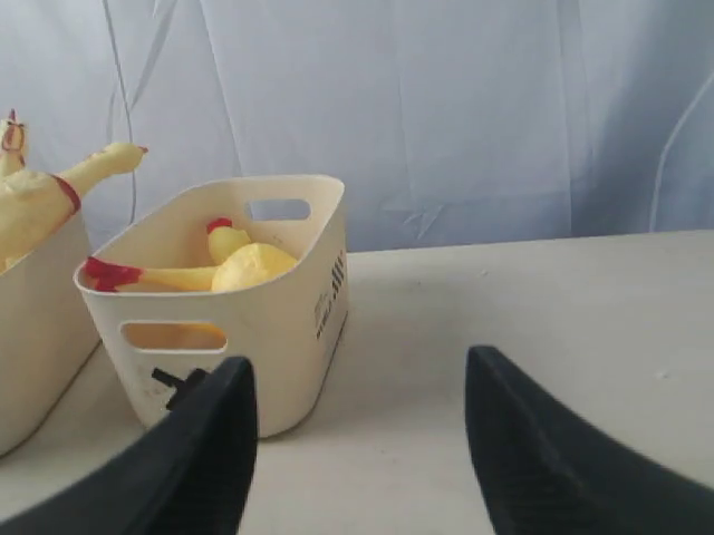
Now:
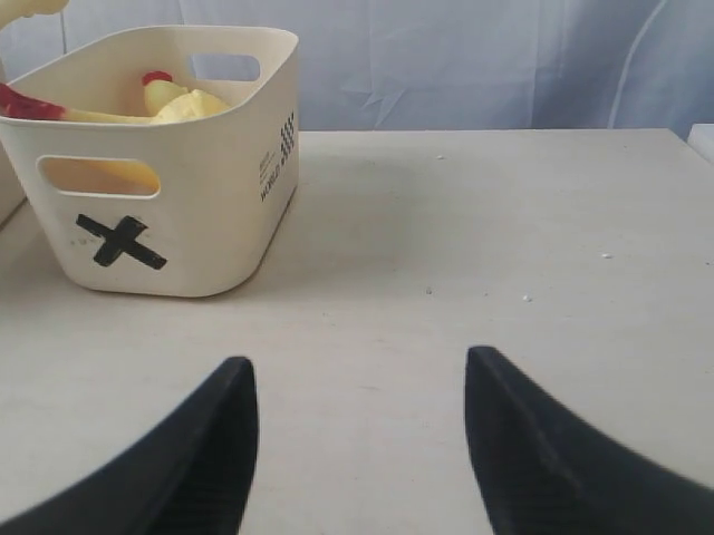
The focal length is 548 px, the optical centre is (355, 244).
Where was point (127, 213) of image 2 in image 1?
[197, 366]
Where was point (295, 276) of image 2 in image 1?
[351, 412]
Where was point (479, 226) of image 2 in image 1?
[528, 348]
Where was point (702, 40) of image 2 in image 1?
out of view
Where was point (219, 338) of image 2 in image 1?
[283, 483]
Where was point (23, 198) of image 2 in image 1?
[100, 345]
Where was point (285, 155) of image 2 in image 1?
[336, 290]
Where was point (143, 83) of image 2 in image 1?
[207, 231]
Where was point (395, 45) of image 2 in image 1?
[431, 168]
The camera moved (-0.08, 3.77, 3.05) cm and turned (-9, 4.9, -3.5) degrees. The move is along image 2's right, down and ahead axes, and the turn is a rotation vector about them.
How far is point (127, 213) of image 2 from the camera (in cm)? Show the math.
In image 1: (197, 366)
Lens distortion: small
Without the rotation = (197, 366) rotated by (9, -4.9, 3.5) degrees = (144, 269)
Parallax in y = 269 - 213 = 56 px
Pixels from centre = 269 - 244 = 25 px
Depth = (focal length * move down - pixels from centre * move ahead) / parallax = (548 * 3.77 - 25 * 3.05) / 56 = (2065.96 - 76.25) / 56 = 1989.71 / 56 = 35.5 cm
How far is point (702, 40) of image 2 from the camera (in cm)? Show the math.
In image 1: out of view, so can't triangulate
Depth ~ 66.9 cm
